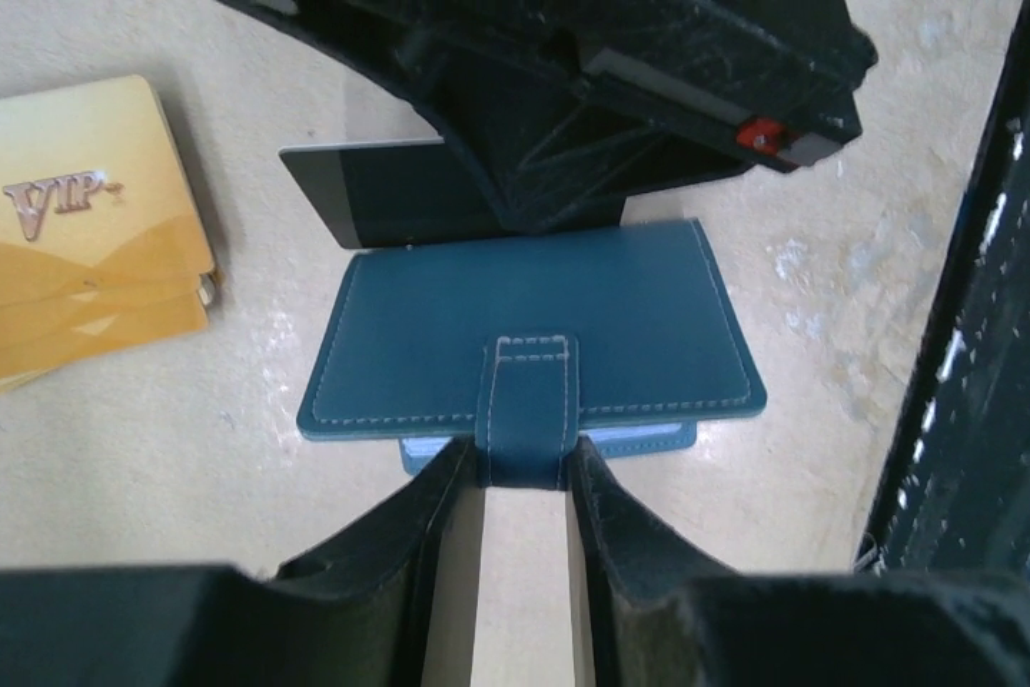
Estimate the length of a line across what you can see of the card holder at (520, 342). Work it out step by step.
Actual span ≈ 10.3 cm
Edge pixels: (310, 385), (744, 342)
Span in the image = √((744 − 310)² + (385 − 342)²) = 436 px
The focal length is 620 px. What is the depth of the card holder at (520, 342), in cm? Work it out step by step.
Depth = focal length × actual span ÷ span in the image = 620 × 10.3 ÷ 436 = 14.6 cm
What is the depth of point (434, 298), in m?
0.158
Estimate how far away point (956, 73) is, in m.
0.184
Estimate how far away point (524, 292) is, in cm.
15.9
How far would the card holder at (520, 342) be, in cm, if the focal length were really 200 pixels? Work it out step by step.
Depth = focal length × actual span ÷ span in the image = 200 × 10.3 ÷ 436 = 4.7 cm
